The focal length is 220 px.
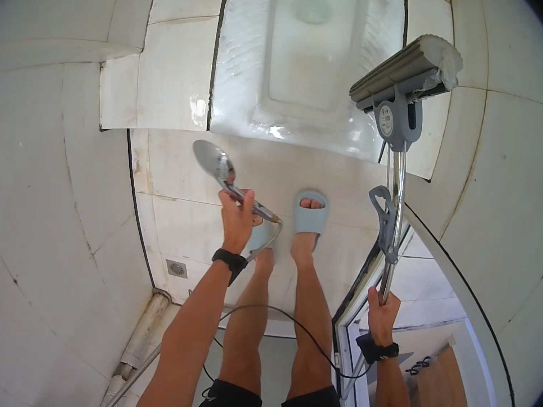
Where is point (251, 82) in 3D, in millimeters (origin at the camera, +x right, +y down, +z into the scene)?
(-41, -271, 440)

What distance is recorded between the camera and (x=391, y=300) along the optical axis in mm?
362

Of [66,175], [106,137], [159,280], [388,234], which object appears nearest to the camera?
[388,234]

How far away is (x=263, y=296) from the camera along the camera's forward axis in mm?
652

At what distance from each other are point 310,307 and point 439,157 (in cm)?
54.1

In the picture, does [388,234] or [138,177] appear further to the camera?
[138,177]

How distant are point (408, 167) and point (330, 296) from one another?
675 millimetres

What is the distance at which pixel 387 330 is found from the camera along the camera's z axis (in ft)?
1.131

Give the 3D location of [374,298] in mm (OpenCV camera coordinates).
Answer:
(209, 188, 380)

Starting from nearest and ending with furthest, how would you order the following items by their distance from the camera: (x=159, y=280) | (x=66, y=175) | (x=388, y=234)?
1. (x=388, y=234)
2. (x=66, y=175)
3. (x=159, y=280)

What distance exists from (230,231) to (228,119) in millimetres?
257

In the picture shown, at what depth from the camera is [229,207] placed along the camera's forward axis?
0.442 metres

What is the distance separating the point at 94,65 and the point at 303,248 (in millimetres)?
855

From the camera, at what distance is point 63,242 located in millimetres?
393

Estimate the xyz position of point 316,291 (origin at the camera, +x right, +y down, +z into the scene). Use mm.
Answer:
(130, 249, 585)

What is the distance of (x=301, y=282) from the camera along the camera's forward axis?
1.996ft

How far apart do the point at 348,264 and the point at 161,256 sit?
2.642 ft

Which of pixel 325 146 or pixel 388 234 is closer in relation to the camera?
pixel 388 234

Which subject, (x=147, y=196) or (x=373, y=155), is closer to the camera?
(x=373, y=155)

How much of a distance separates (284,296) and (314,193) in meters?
0.500

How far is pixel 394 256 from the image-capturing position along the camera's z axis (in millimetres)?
337

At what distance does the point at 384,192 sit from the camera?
1.022 ft

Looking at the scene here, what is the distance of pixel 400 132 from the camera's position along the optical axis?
0.264 metres
